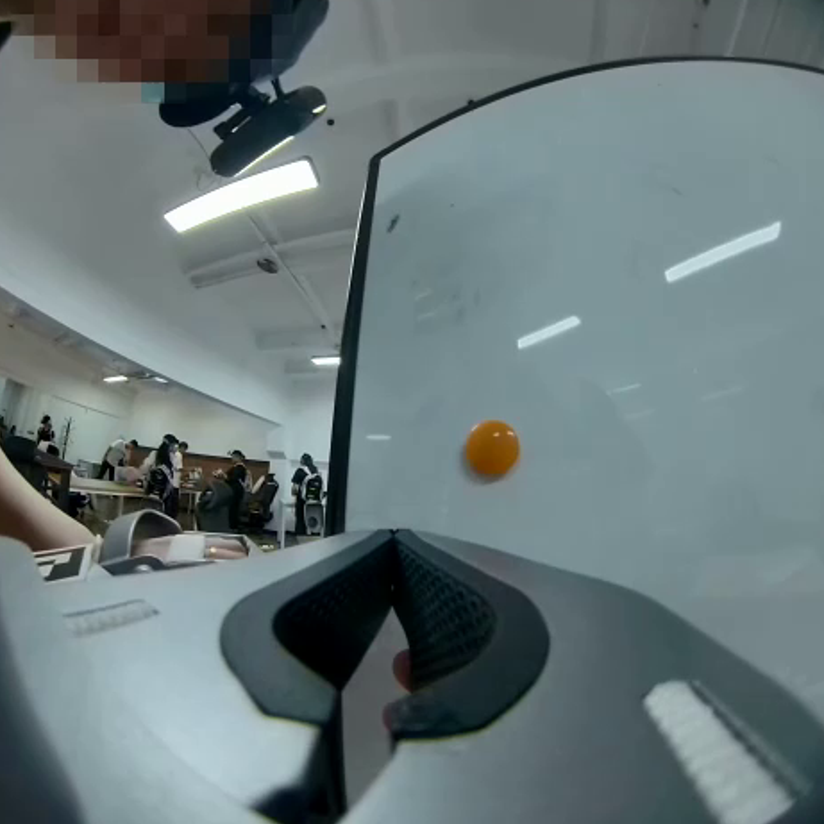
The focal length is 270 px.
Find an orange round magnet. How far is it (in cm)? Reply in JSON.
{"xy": [494, 449], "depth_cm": 15.1}
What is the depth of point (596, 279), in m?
0.138
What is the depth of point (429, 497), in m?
0.168
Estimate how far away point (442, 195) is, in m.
0.236
